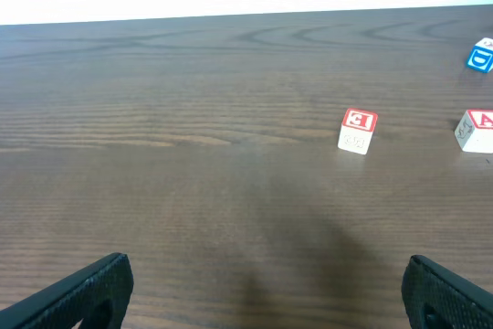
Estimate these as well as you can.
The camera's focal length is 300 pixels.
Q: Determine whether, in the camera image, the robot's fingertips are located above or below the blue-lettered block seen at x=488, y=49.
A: The robot's fingertips appear below the blue-lettered block seen at x=488, y=49 in the camera image.
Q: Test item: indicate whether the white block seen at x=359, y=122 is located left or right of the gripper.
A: Looks like right.
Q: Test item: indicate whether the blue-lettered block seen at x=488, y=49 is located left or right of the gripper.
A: Looks like right.
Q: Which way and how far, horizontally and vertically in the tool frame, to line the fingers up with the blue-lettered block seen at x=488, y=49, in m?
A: It's 0.283 meters right and 0.040 meters up in the gripper's frame.
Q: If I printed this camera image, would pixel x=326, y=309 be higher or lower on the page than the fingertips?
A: Pixel x=326, y=309 is lower in the camera image.
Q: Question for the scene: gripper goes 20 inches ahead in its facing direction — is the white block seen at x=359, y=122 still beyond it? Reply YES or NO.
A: NO
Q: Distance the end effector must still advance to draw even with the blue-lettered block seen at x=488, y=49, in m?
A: Around 0.329 meters to go.
